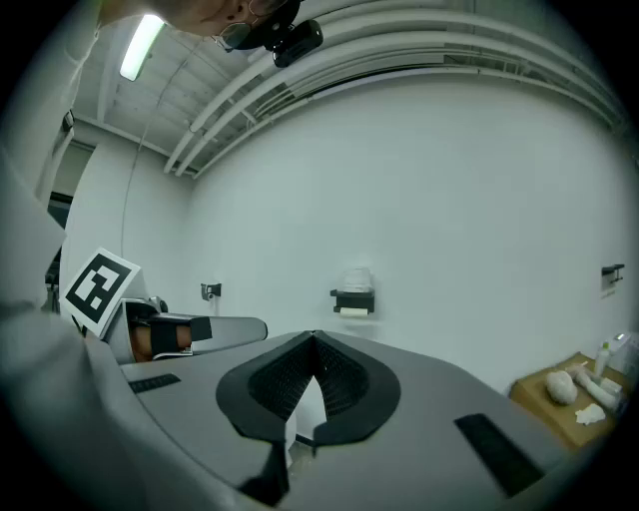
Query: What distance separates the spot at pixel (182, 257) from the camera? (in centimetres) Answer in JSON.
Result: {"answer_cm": 158.8}
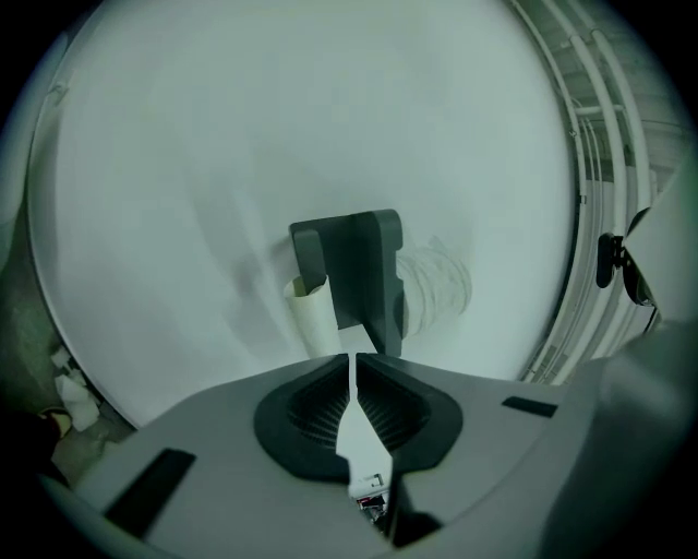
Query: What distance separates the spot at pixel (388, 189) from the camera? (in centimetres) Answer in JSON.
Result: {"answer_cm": 19.3}
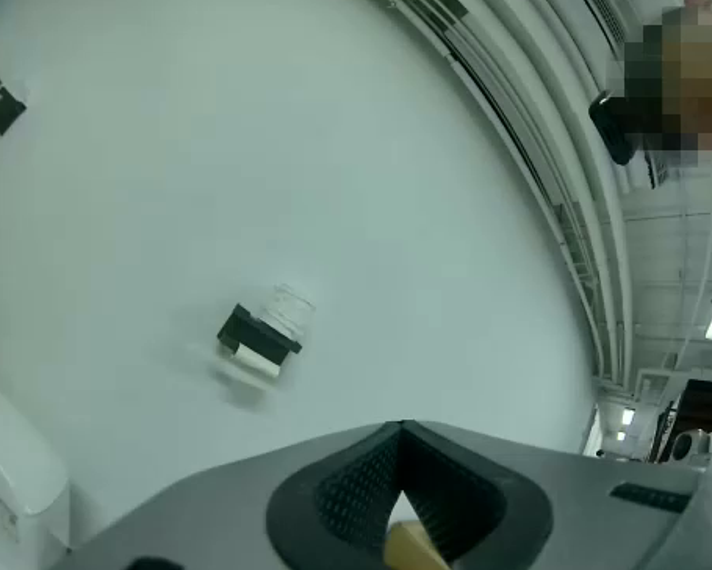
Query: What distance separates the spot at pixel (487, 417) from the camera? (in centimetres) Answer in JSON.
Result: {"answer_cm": 91.3}
